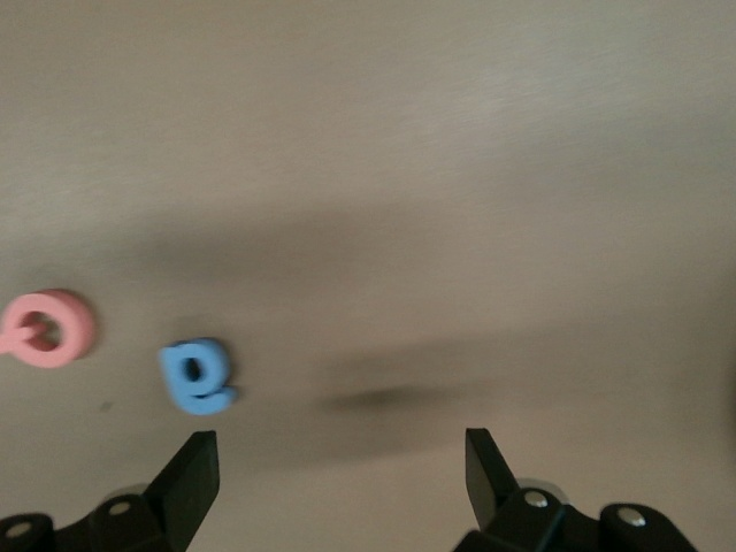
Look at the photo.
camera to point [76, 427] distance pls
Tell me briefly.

Seen from the camera, point [76, 427] lies at a depth of 20.3 cm.

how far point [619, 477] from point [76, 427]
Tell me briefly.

Point [619, 477] and point [76, 427] are 25.4 cm apart.

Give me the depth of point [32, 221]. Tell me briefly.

Looking through the camera, point [32, 221] is about 18.2 cm away.

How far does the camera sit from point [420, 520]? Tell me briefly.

Measured from the camera, point [420, 520] is 21.3 cm away.

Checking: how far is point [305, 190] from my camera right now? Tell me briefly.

Looking through the camera, point [305, 190] is about 18.0 cm away.

